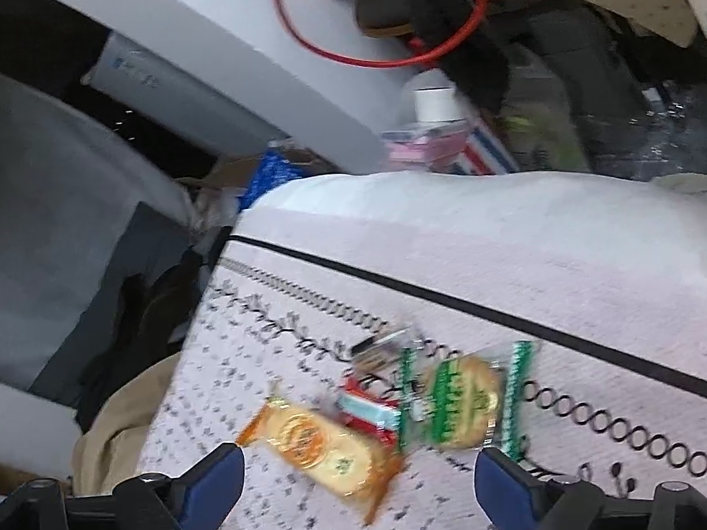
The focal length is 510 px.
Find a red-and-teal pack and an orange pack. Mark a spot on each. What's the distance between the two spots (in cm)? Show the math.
Red-and-teal pack: pixel (370, 411), depth ≈ 29.7 cm
Orange pack: pixel (322, 446), depth ≈ 28.1 cm
Gap across the image ≈ 3.3 cm
Depth gap = 29.7 − 28.1 = 1.6 cm
Total distance = √(gap across the image² + depth gap²) = √(3.3² + 1.6²) = 3.7 cm
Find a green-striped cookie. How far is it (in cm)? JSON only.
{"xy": [460, 404], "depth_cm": 24.9}
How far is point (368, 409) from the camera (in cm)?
29.9
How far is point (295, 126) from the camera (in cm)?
95.1
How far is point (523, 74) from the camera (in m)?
0.596
